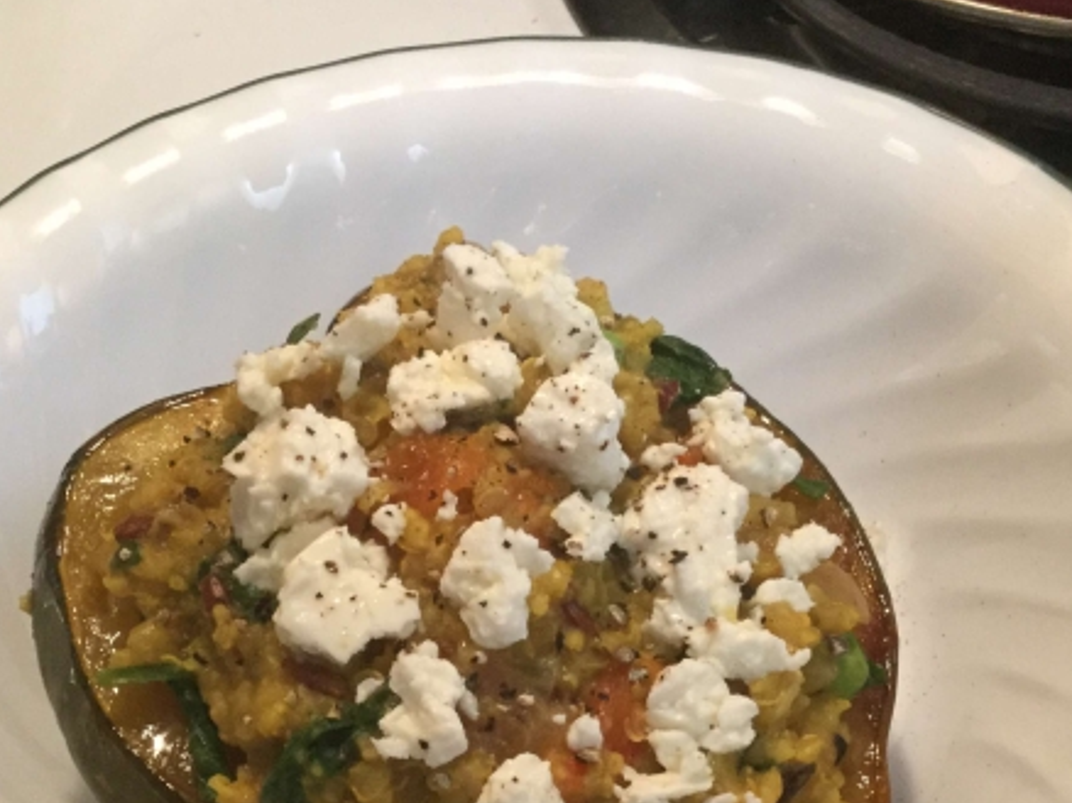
Q: Give me the range from the camera to the stuffed acorn squash half at pixel (473, 642). Give it in centimeters. Digits only.
A: 27.2
Q: Give me the range from the camera to the white cheese crumble at pixel (520, 307). Give it in centimeters. Digits only.
A: 29.2
Q: Give me the range from the camera to the surface at (1016, 172). Give it in centimeters. Digits only.
A: 33.9
Q: Give me the range from the camera to the surface at (965, 390). Give it in centimeters. Digits only.
A: 33.9
Q: Give me the range from the camera to the surface at (424, 175). Give it in centimeters. Digits only.
A: 36.1
Q: Give me the range from the camera to the surface at (627, 270). Give it in centimeters. Digits only.
A: 36.5
